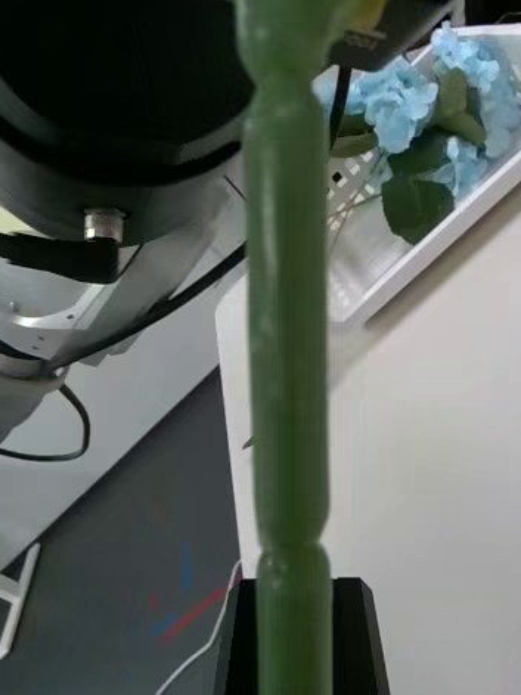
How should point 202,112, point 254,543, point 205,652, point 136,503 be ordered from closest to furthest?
point 202,112
point 254,543
point 205,652
point 136,503

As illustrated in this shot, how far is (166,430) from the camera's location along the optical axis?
285.0cm

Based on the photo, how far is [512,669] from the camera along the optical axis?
0.327 metres

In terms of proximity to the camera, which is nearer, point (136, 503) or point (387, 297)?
point (387, 297)

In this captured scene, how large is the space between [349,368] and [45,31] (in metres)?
0.552

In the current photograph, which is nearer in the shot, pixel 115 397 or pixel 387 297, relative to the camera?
pixel 387 297

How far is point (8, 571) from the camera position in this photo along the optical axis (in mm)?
3176

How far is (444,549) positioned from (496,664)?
0.082 meters

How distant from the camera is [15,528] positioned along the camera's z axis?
3074 mm

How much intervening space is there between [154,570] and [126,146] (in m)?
2.239

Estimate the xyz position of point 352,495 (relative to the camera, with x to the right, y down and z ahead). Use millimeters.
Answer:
(79, 127, 508)

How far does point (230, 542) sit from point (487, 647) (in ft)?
5.466

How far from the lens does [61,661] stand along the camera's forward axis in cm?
227.5

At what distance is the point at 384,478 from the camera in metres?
0.489

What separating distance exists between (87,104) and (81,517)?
3.088 metres

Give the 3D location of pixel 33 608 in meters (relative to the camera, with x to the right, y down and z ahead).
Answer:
(-1.020, 1.173, 2.732)

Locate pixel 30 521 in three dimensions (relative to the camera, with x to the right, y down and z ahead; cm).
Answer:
(-117.0, 88.4, 307.1)

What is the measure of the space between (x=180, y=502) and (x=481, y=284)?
1968mm

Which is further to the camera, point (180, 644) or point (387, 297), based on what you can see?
point (180, 644)

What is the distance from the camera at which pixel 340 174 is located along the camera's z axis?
0.816m

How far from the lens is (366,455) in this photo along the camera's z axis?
20.60 inches

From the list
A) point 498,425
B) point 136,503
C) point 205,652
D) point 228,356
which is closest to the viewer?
point 498,425

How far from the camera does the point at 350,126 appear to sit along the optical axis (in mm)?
689
